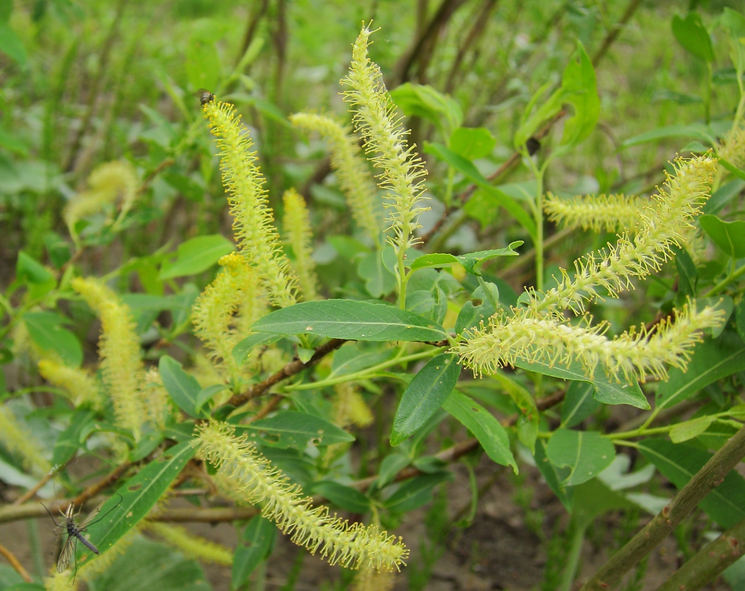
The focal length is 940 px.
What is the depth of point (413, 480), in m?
0.268
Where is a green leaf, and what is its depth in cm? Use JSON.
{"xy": [349, 321], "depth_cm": 18.8}
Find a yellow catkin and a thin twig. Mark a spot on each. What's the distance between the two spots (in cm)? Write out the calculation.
Yellow catkin: pixel (585, 343), depth ≈ 16.0 cm
Thin twig: pixel (287, 373), depth ≈ 20.8 cm
Offset in the image plane ≈ 5.6 cm
Depth offset = 20.8 − 16.0 = 4.8 cm
Distance = √(offset in the image plane² + depth offset²) = √(5.6² + 4.8²) = 7.4 cm
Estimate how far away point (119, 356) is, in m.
0.237
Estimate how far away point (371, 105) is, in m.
0.184
